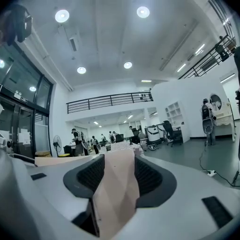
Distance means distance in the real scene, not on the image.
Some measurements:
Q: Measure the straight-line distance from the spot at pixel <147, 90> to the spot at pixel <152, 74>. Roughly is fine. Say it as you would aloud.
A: One hundred sixty-four centimetres.
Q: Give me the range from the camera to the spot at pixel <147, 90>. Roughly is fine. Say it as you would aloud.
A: Six hundred seventy centimetres.
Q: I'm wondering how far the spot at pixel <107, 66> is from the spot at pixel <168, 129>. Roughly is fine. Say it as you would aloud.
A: Five hundred fifty-three centimetres.
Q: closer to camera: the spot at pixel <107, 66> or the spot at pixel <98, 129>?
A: The spot at pixel <107, 66>.
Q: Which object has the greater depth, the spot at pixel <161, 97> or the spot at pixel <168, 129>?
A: The spot at pixel <161, 97>.
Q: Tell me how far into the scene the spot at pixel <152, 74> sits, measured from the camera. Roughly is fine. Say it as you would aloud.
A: Five hundred fifty-nine centimetres.
